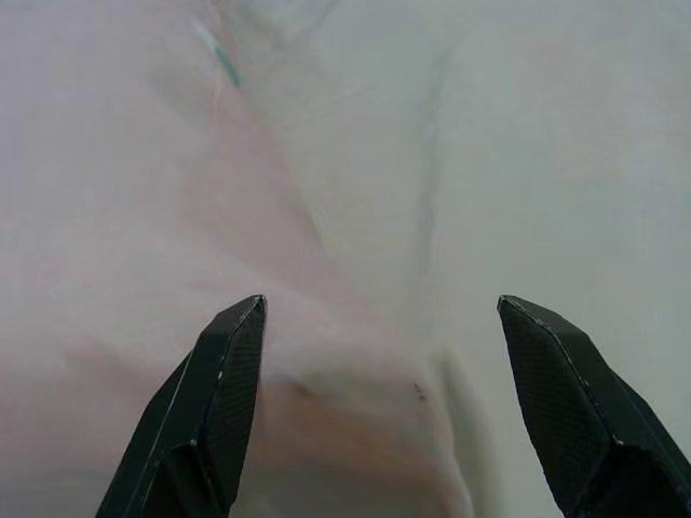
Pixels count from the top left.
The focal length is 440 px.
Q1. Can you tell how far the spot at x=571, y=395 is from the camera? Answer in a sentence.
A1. From where the picture was taken, the spot at x=571, y=395 is about 7.7 cm away.

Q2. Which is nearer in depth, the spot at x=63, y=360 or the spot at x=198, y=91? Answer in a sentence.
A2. In the depth comparison of the spot at x=63, y=360 and the spot at x=198, y=91, the closer one is the spot at x=63, y=360.

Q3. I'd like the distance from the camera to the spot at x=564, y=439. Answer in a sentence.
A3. In camera coordinates, the spot at x=564, y=439 has a depth of 7.9 cm.

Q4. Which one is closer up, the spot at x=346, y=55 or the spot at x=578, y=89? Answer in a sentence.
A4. Depth-wise, of the spot at x=346, y=55 and the spot at x=578, y=89, the nearer is the spot at x=578, y=89.

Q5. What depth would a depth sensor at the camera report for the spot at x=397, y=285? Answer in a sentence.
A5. The spot at x=397, y=285 has a depth from the camera of 19.0 cm.

